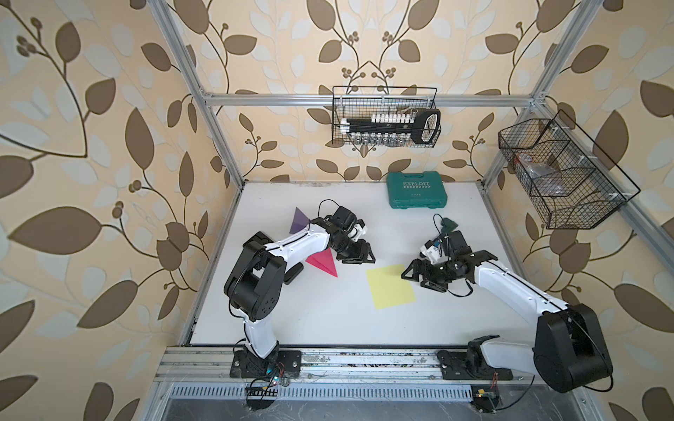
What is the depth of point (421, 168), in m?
1.210
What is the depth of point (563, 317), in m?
0.448
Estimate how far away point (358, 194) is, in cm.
124.3
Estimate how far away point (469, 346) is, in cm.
69.5
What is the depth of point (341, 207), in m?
0.756
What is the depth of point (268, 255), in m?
0.518
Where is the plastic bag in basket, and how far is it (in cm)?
(545, 180), 71.1 cm
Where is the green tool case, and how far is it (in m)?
(416, 189), 1.138 m
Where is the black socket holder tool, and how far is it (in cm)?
(420, 126), 85.5 cm
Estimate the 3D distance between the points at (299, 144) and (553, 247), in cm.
102.1
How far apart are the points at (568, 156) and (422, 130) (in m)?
0.430
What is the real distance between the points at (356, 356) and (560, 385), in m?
0.499
